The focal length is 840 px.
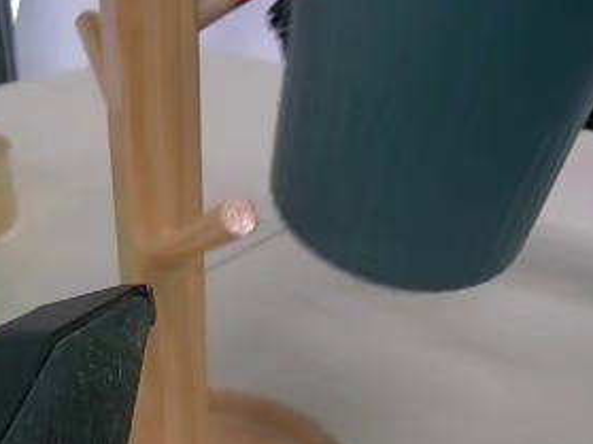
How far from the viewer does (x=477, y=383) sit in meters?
0.360

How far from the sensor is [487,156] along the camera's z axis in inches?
7.87

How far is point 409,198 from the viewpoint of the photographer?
207mm

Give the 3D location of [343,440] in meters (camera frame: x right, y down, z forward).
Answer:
(0.018, 0.085, 0.323)

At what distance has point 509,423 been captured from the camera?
335mm

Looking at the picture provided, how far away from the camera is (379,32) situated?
7.42 inches

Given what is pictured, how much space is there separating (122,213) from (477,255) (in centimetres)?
9.6

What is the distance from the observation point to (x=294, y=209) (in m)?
0.233

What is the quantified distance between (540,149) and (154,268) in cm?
10.9

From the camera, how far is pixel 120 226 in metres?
0.236

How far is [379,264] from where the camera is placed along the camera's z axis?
22.3cm

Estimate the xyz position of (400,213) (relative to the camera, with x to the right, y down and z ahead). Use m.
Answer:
(0.026, -0.002, 0.210)

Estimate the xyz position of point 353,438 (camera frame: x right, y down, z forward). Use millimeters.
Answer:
(23, 85, 325)

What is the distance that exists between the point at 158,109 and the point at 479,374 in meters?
0.211

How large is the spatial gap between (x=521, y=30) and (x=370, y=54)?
3.4cm

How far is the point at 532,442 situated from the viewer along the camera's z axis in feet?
1.063

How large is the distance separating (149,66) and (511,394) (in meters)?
0.221
